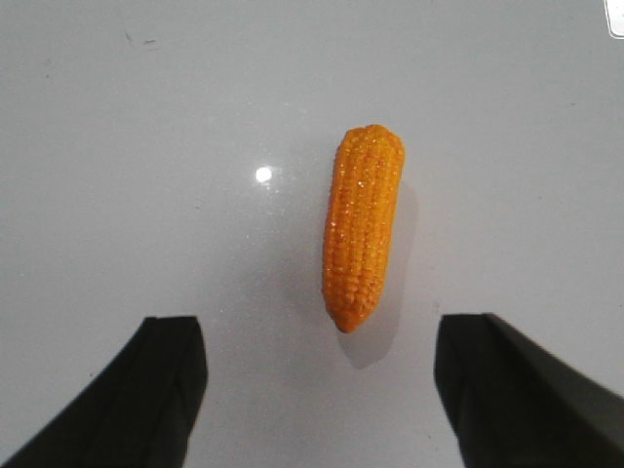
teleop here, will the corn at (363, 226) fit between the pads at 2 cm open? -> No
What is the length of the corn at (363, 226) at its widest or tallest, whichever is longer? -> Around 13.5 cm long.
